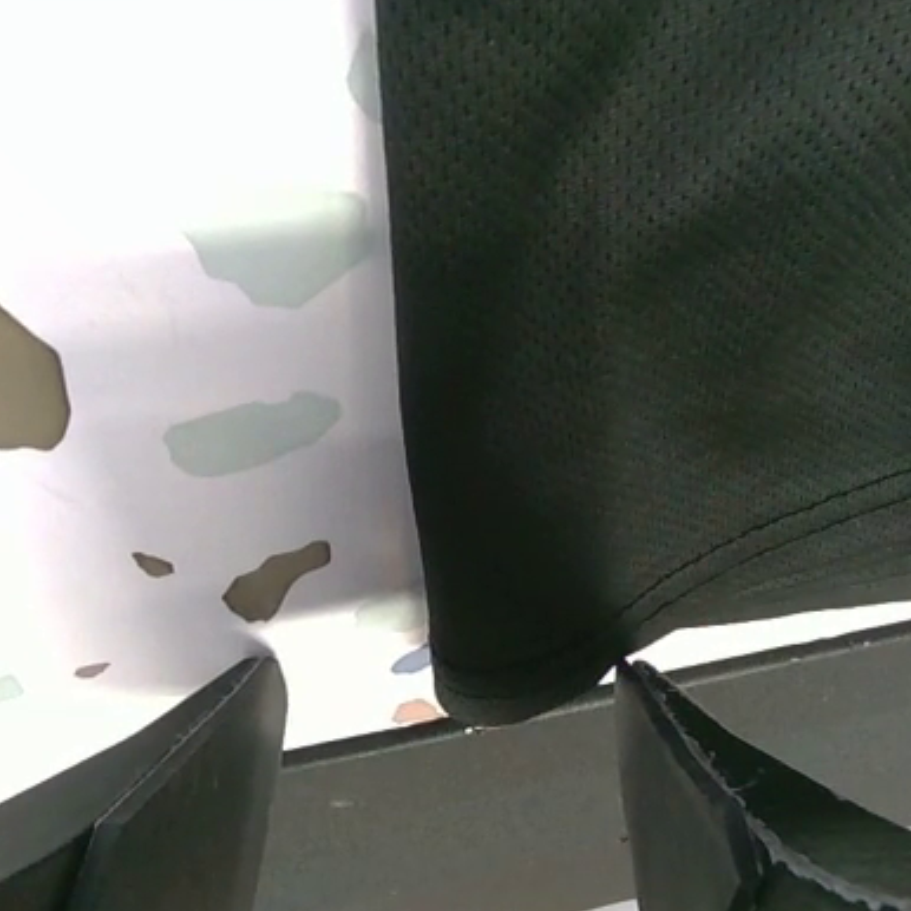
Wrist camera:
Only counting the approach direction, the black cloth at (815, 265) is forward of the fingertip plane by 13 millimetres.
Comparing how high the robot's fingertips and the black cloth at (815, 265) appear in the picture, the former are lower.
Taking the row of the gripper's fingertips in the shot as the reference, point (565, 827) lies below it.
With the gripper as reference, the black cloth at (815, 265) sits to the right.
